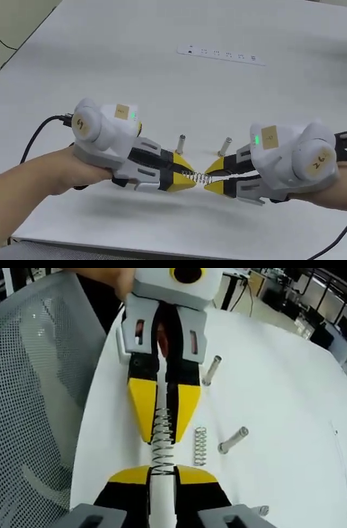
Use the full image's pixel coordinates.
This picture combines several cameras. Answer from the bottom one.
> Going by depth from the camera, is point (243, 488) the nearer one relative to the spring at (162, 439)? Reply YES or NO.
NO
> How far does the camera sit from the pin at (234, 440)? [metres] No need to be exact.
I'd estimate 0.19 metres.
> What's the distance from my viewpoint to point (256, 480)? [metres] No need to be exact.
Roughly 0.20 metres.
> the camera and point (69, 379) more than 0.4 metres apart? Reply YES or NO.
NO
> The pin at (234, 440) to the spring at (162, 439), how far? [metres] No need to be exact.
About 0.10 metres.
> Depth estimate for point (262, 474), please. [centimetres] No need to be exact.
Close to 21 centimetres.
